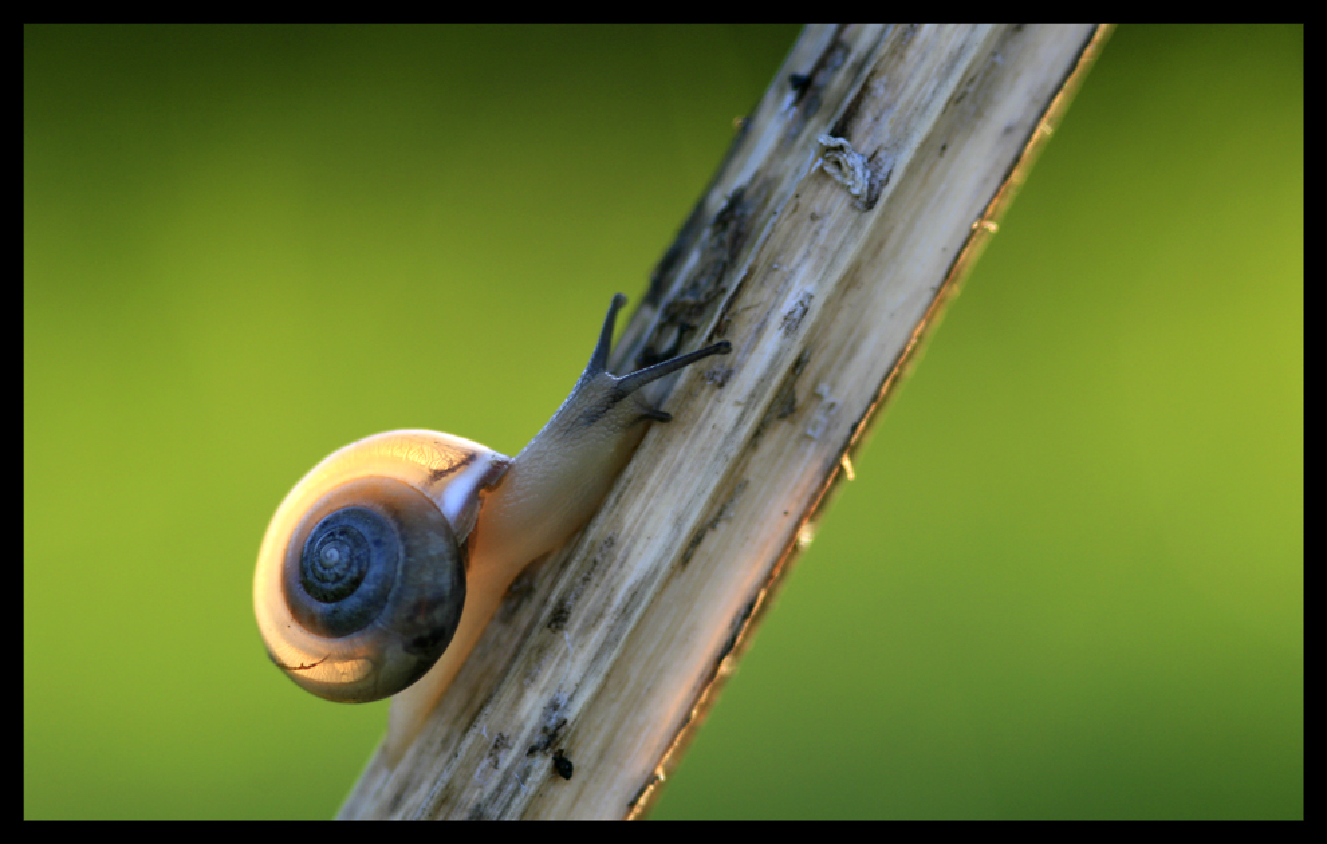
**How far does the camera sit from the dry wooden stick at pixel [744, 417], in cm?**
Roughly 5.0 cm from the viewpoint.

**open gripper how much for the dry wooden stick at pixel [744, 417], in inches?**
About 0.5 in, judging by the image.

